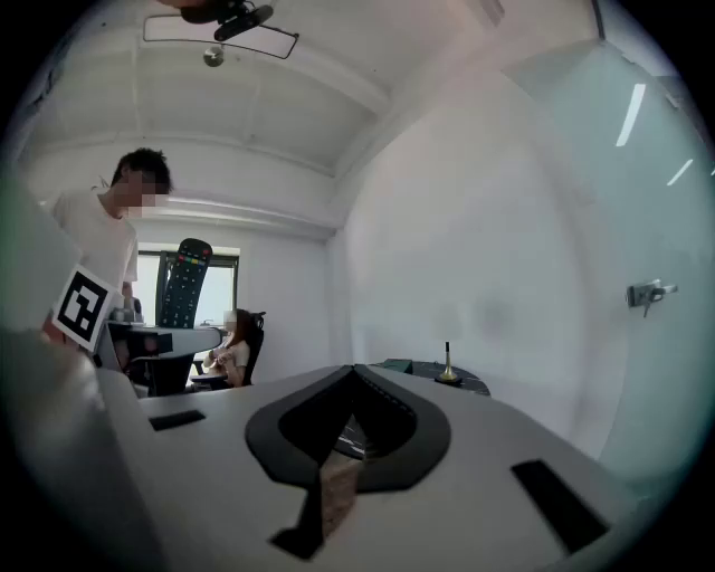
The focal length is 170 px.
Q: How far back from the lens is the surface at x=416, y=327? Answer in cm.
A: It's 107.8 centimeters away.
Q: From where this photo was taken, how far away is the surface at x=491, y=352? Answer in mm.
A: Approximately 698 millimeters.
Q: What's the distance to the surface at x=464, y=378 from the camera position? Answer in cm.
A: Close to 67.3 centimeters.
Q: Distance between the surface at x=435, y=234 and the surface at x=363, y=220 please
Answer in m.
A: ~0.773 meters
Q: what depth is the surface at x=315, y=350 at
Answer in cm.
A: 187.6 centimeters, roughly.
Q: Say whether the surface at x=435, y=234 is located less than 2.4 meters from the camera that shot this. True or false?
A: True.
